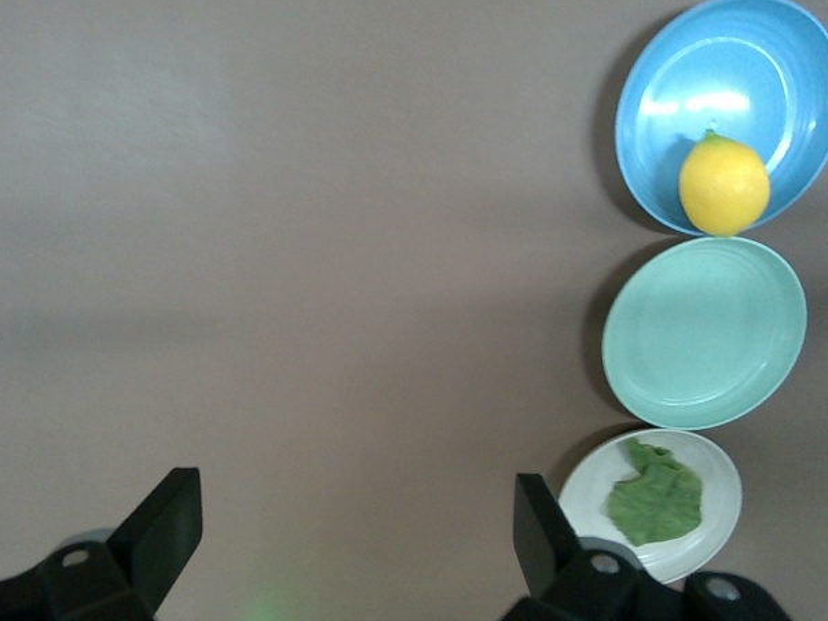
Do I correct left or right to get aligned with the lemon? right
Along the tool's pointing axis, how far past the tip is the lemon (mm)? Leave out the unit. 277
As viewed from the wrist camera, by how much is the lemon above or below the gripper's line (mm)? 129 up
